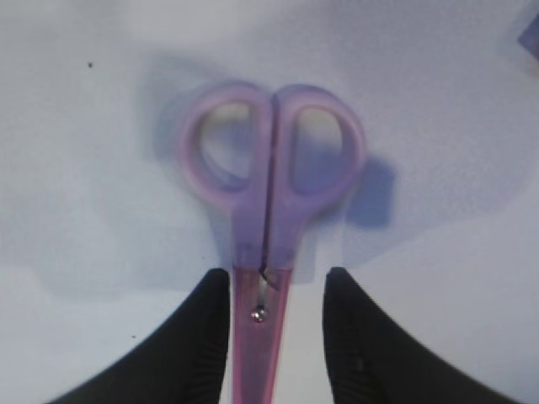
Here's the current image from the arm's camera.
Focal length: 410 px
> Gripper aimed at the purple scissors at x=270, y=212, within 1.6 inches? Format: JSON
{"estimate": true}
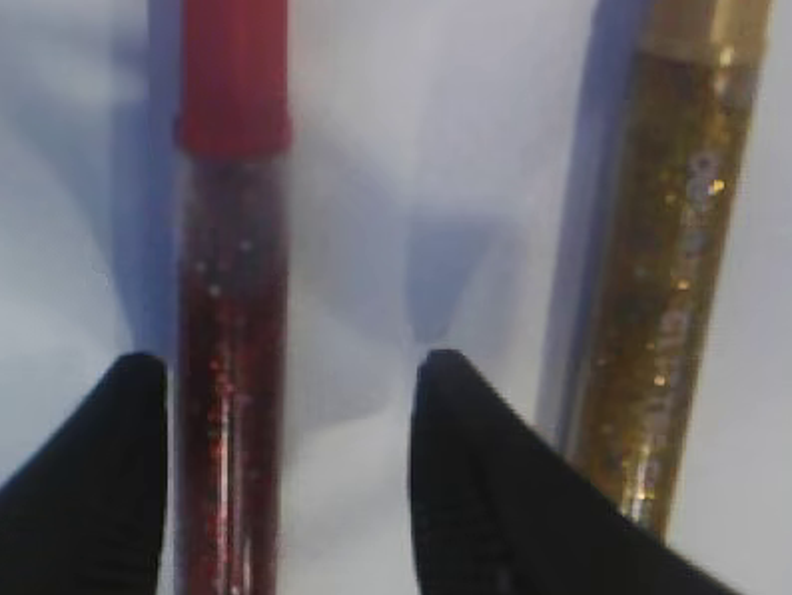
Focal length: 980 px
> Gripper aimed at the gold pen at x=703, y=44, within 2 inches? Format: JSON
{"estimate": false}
